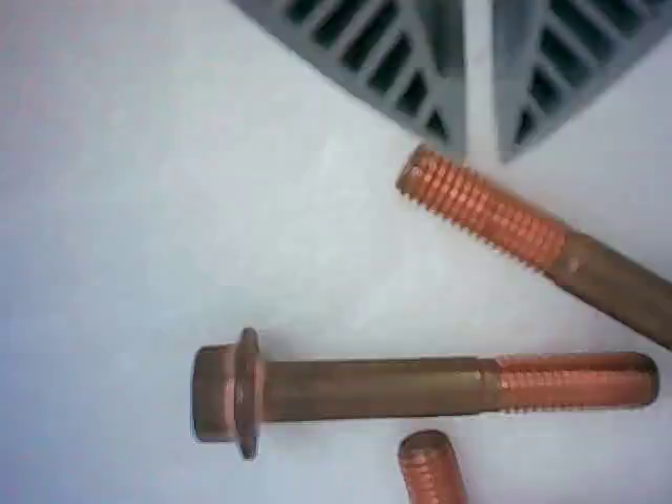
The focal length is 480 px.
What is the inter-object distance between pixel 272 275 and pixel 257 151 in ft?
0.16

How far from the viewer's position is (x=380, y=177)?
179 mm

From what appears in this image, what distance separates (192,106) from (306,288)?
0.280 ft

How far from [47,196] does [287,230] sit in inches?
3.53

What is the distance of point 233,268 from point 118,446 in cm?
6.8

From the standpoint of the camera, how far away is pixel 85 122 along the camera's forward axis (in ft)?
0.61

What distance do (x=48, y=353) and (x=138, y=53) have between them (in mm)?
120

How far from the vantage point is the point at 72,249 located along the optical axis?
0.17 meters

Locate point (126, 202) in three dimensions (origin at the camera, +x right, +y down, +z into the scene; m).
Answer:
(-0.073, -0.016, 0.177)

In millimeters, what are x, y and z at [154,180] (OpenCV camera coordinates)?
(-64, -25, 179)

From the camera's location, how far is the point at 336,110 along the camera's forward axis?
0.614ft

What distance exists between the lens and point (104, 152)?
0.18 m

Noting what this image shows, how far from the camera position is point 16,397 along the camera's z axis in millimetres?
159

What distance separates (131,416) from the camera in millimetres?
157

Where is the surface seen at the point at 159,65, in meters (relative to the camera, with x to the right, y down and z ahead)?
(-0.067, -0.072, 0.193)

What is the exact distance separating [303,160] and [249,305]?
0.06 m

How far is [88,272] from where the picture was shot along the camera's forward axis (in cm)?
17.0

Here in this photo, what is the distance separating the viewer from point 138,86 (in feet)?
0.62
